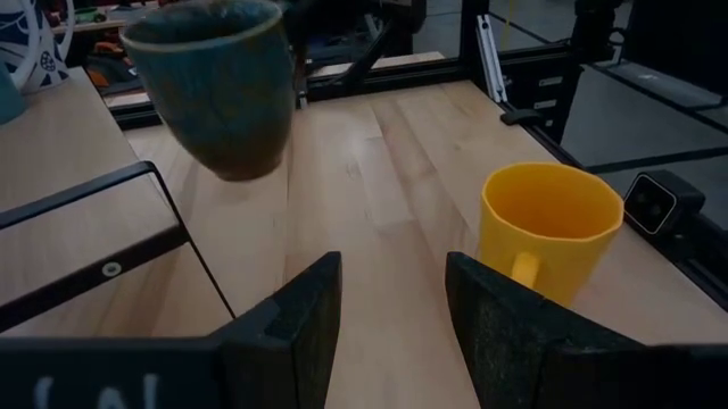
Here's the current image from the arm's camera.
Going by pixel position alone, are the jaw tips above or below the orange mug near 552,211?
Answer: below
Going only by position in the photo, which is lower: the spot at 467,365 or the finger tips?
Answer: the spot at 467,365
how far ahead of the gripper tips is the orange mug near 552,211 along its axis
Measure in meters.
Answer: roughly 0.177m
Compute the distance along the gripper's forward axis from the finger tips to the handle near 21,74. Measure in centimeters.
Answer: roughly 25.6cm
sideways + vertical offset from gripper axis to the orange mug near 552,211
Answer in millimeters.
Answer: right: 137mm and down: 47mm
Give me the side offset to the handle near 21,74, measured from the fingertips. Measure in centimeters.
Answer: left: 32.6cm
